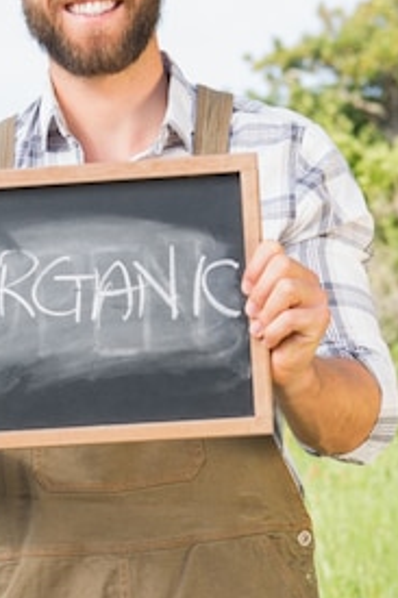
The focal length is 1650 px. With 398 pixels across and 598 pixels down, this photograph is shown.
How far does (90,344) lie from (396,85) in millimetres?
16058

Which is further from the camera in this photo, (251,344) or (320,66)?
(320,66)

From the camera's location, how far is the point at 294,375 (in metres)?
3.13

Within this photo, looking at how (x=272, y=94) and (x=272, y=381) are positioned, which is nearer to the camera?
(x=272, y=381)

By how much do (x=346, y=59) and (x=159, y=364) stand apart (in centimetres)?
1576

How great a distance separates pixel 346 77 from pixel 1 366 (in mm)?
15898

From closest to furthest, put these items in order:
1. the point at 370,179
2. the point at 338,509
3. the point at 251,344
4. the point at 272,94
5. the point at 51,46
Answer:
1. the point at 251,344
2. the point at 51,46
3. the point at 338,509
4. the point at 370,179
5. the point at 272,94

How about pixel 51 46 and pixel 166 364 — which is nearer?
pixel 166 364

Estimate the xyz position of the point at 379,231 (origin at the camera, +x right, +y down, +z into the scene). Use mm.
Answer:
(1513, -560, 14080)

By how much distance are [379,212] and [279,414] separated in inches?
399

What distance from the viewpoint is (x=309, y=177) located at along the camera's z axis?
3801 millimetres

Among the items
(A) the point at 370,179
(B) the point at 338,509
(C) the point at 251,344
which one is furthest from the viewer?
(A) the point at 370,179

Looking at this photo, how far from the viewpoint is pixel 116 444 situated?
11.6ft

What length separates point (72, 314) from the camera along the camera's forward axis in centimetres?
315

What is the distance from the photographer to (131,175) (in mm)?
3124

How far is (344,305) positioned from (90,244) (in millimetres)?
726

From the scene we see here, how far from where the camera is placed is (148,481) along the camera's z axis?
3530mm

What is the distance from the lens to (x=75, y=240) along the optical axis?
3154 mm

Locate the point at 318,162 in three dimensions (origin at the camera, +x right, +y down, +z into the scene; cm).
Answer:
(27, -31, 381)

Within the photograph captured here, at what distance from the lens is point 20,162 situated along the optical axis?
395 cm

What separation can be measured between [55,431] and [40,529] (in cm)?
54

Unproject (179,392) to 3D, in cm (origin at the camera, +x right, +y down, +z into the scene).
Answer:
(-4, 18, 311)

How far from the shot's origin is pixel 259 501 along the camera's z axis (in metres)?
3.61
